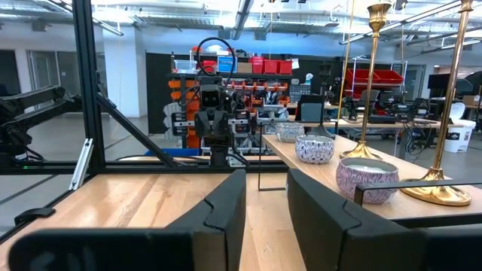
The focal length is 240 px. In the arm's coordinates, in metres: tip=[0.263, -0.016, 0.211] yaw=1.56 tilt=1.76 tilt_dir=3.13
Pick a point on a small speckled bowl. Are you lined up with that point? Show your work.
Small speckled bowl: at (290, 130)
Going straight down, the gripper lands: below the image
Offset right in the image ≈ 0.093 m
Offset up in the image ≈ 0.404 m
Image right, in the arm's axes = (cos(yaw), sin(yaw)) = (cos(1.56), sin(1.56)) = (0.011, 1.000)
Image up, in the arm's axes = (-sin(yaw), cos(yaw)) = (-1.000, 0.011)
Move = offset right × image right + offset up × image up = 0.093 × (0.011, 1.000) + 0.404 × (-1.000, 0.011) = (-0.403, 0.097) m
Target = tip + move = (0.263, -0.016) + (-0.403, 0.097) = (-0.140, 0.081) m
Length of the move = √((-0.403)² + 0.097²) = 0.415 m
Lined up (within 0.02 m)? 0.415 ≥ 0.02, so no
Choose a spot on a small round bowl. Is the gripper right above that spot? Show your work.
Small round bowl: at (313, 146)
Going straight down, the gripper lands: below the image
Offset right in the image ≈ 0.100 m
Offset up in the image ≈ 0.259 m
Image right, in the arm's axes = (cos(yaw), sin(yaw)) = (cos(1.56), sin(1.56)) = (0.011, 1.000)
Image up, in the arm's axes = (-sin(yaw), cos(yaw)) = (-1.000, 0.011)
Move = offset right × image right + offset up × image up = 0.100 × (0.011, 1.000) + 0.259 × (-1.000, 0.011) = (-0.258, 0.103) m
Target = tip + move = (0.263, -0.016) + (-0.258, 0.103) = (0.005, 0.087) m
Length of the move = √((-0.258)² + 0.103²) = 0.278 m
Lined up (within 0.02 m)? 0.278 ≥ 0.02, so no
